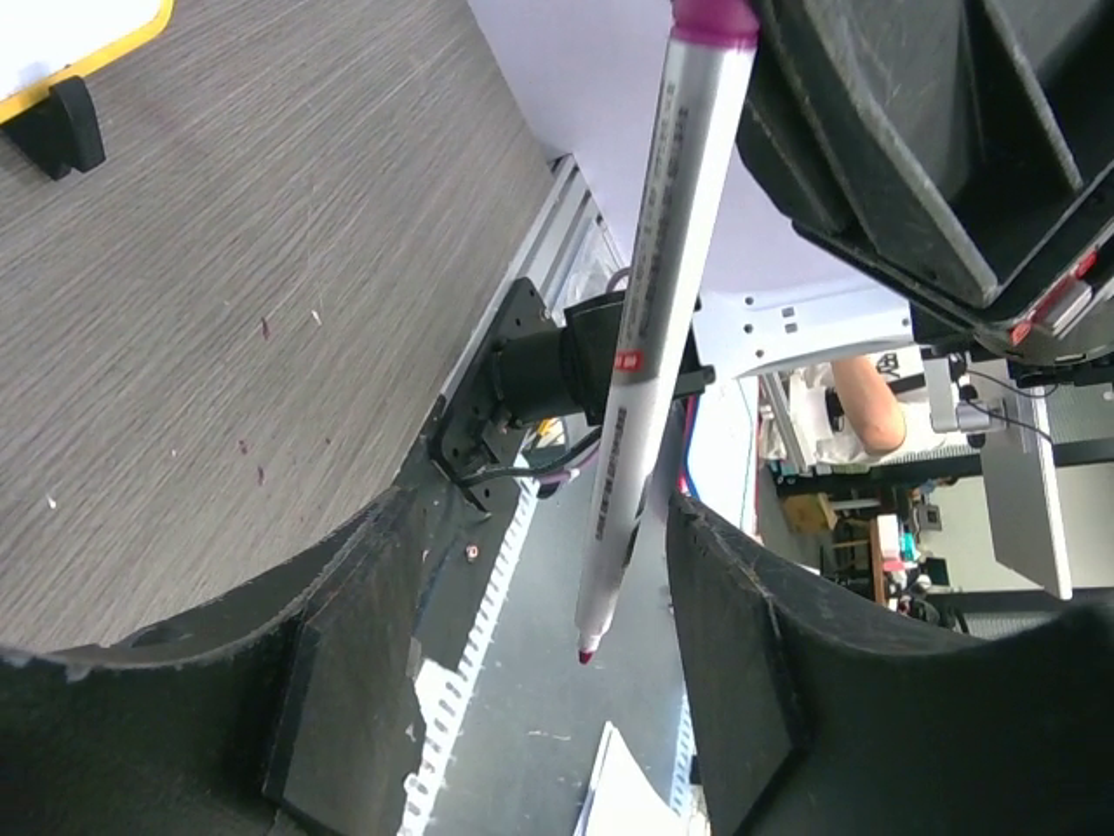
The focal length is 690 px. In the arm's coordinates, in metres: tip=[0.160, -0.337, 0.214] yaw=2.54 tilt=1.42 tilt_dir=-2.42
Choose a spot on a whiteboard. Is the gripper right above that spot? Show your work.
Whiteboard: pixel (53, 39)
Where the gripper would land: (73, 584)
Error right in the image ≈ -0.070 m
Error up in the image ≈ 0.173 m
Image right, in the arm's axes = (cos(yaw), sin(yaw)) = (cos(2.54), sin(2.54)) = (-0.824, 0.566)
Image up, in the arm's axes = (-sin(yaw), cos(yaw)) = (-0.566, -0.824)
Move = error right × image right + error up × image up = -0.070 × (-0.824, 0.566) + 0.173 × (-0.566, -0.824) = (-0.040, -0.182) m
New position = tip + move = (0.160, -0.337) + (-0.040, -0.182) = (0.120, -0.519) m
Distance to move = √((-0.040)² + (-0.182)²) = 0.186 m
Lined up (within 0.02 m)? 0.186 ≥ 0.02, so no
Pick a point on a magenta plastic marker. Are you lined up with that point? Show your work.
Magenta plastic marker: pixel (709, 56)
Where the gripper would land: (73, 584)
Error right in the image ≈ -0.063 m (measured parallel to the ground, though from here the point appears right of the landing spot)
Error up in the image ≈ 0.030 m
Image right, in the arm's axes = (cos(yaw), sin(yaw)) = (cos(2.54), sin(2.54)) = (-0.824, 0.566)
Image up, in the arm's axes = (-sin(yaw), cos(yaw)) = (-0.566, -0.824)
Move = error right × image right + error up × image up = -0.063 × (-0.824, 0.566) + 0.030 × (-0.566, -0.824) = (0.035, -0.060) m
New position = tip + move = (0.160, -0.337) + (0.035, -0.060) = (0.195, -0.397) m
Distance to move = √(0.035² + (-0.060)²) = 0.069 m
Lined up (within 0.02 m)? 0.069 ≥ 0.02, so no
